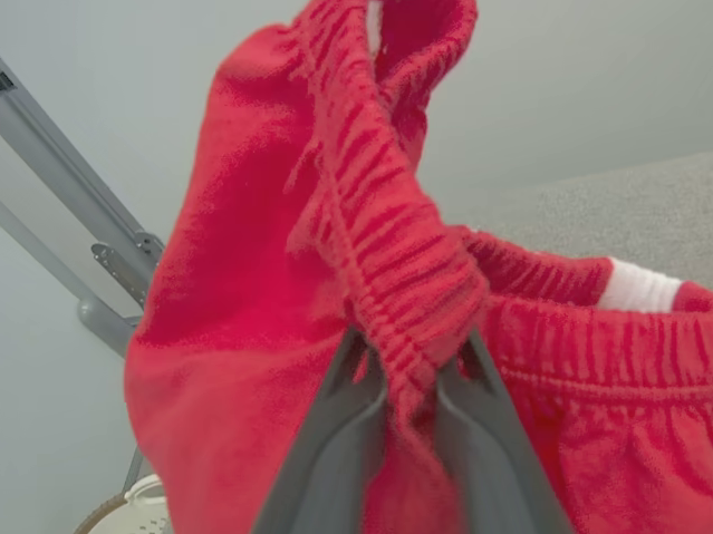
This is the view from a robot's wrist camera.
Relative to the camera, the point at 38,339 sits at a depth of 22.6 inches.
The point at 69,3 sits 20.7 inches from the camera.
In camera coordinates, the point at 697,116 has a depth of 21.7 inches.
Between the point at 66,322 and the point at 553,56, the one more in the foreground is the point at 553,56.
The 3D distance between the point at 38,339 and the point at 553,56 comes to 23.4 inches.
The point at 45,336 has a depth from the camera of 23.0 inches.
